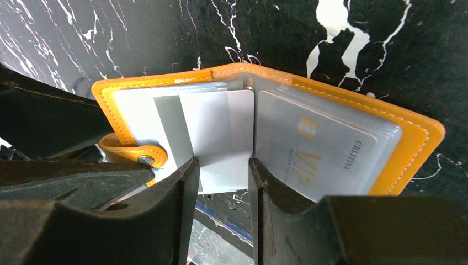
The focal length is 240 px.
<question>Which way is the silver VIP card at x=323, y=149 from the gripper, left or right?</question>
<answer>right</answer>
